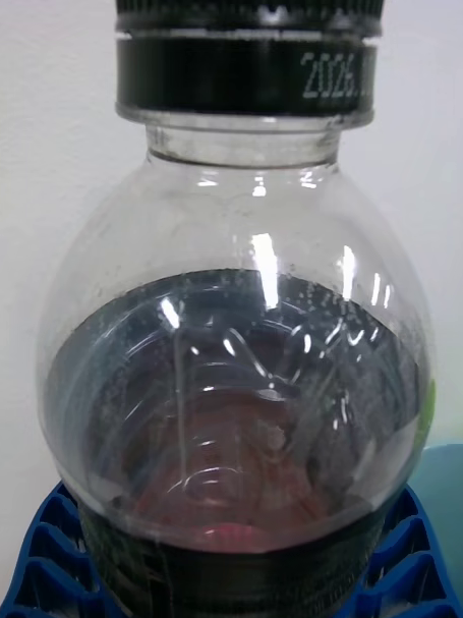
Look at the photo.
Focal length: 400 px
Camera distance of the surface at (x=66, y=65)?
The depth is 16.1 centimeters.

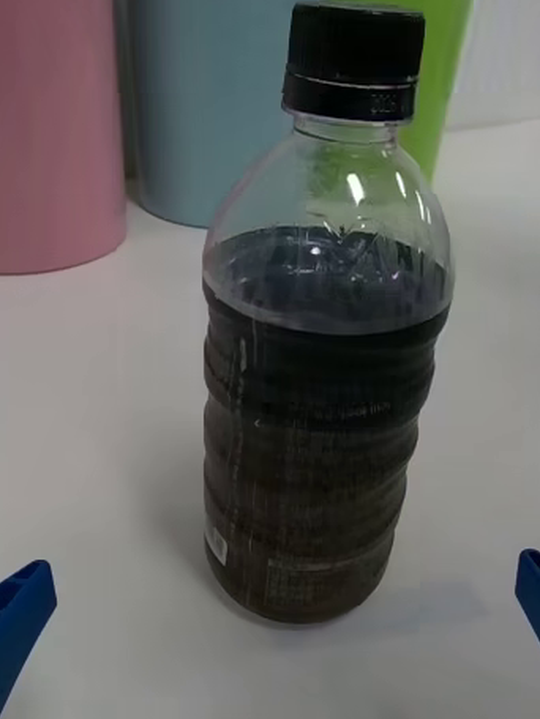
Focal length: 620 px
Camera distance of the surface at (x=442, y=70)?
The depth is 57.0 centimeters.

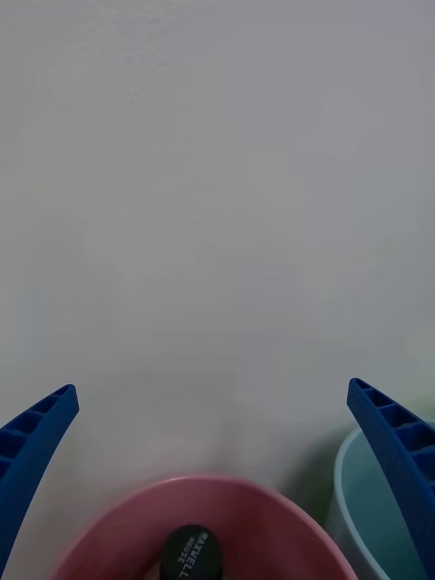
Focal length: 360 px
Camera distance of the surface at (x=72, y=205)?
The depth is 16.6 centimeters.

